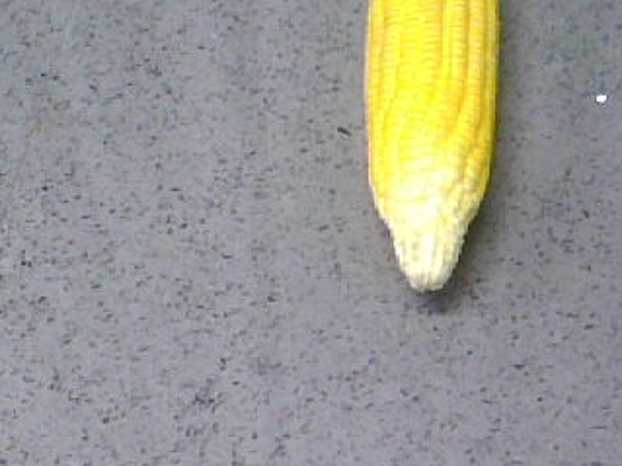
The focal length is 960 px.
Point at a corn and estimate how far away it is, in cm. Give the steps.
Position in the image: (429, 71)
Edges: (368, 95), (494, 101)
Span in pixels = sqrt((494 - 368)^2 + (101 - 95)^2) = 126 px
Physical span: about 4.5 cm
Distance = focal length * physical span / span in pixels = 960 * 4.5 / 126 = 34.3 cm
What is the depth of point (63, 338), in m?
0.32
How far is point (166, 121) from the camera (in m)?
0.38
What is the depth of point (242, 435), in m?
0.30
